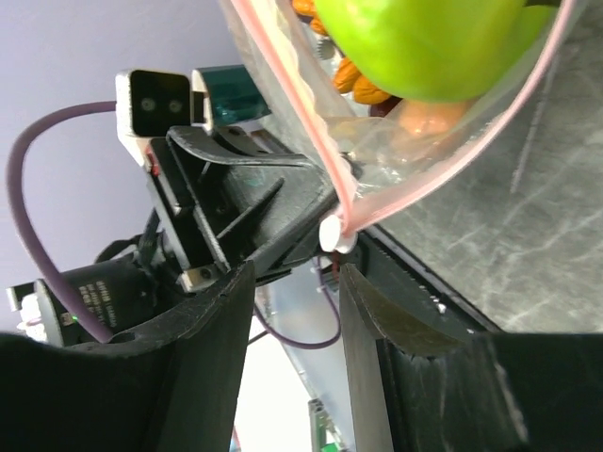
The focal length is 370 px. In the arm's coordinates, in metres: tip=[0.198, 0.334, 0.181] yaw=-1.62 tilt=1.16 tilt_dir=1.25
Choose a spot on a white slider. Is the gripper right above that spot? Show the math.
White slider: at (332, 235)
Going straight down, the gripper lands at: (573, 184)
Error right in the image ≈ -0.005 m
Error up in the image ≈ 0.007 m, after correcting for the viewing angle (in raw pixels, the point is below the landing spot)
Image right, in the arm's axes = (cos(yaw), sin(yaw)) = (cos(-1.62), sin(-1.62)) = (-0.049, -0.999)
Image up, in the arm's axes = (-sin(yaw), cos(yaw)) = (0.999, -0.049)
Move = error right × image right + error up × image up = -0.005 × (-0.049, -0.999) + 0.007 × (0.999, -0.049) = (0.007, 0.005) m
Goal = tip + move = (0.198, 0.334) + (0.007, 0.005) = (0.205, 0.339) m
Length of the move = √(0.007² + 0.005²) = 0.009 m
Lined up (within 0.02 m)? 0.009 < 0.02, so yes
